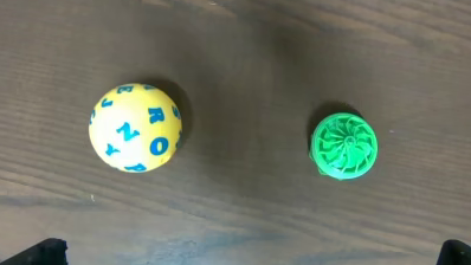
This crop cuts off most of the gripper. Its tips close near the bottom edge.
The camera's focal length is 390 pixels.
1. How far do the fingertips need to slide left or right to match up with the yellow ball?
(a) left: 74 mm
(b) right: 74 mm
a
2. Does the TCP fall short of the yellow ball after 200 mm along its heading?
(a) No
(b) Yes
a
